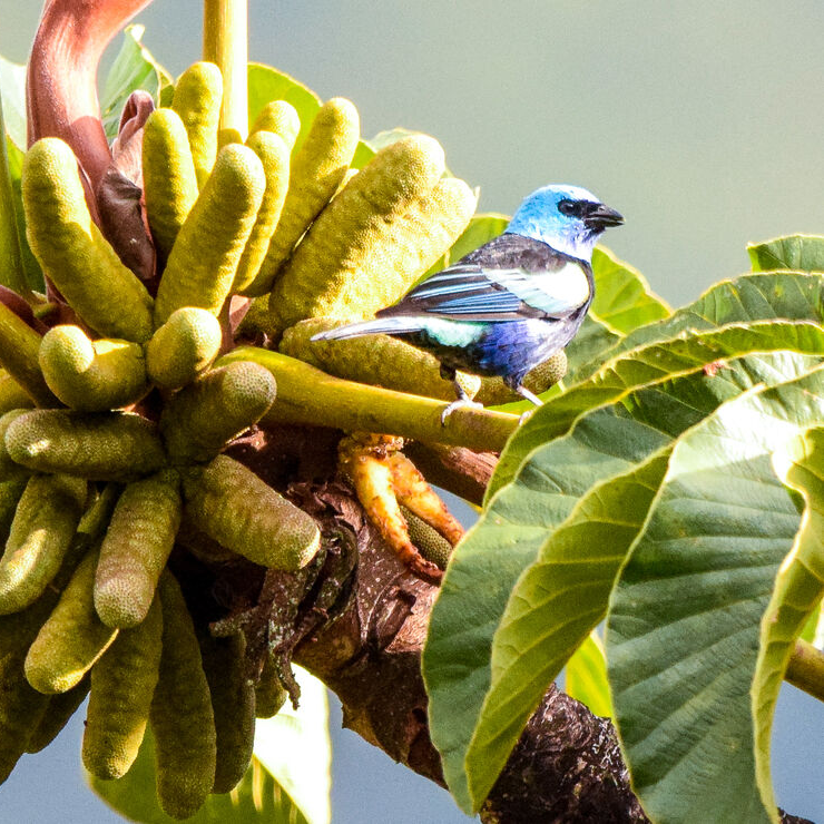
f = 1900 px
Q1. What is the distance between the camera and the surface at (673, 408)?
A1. 57.7 cm

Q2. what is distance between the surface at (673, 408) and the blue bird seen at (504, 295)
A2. 18.1 cm

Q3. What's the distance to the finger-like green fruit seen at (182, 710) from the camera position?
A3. 66.5 cm

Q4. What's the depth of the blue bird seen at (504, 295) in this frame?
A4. 75.0 cm

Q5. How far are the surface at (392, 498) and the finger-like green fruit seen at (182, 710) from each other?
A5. 10.8 cm

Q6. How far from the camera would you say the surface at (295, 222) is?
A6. 71.8 cm

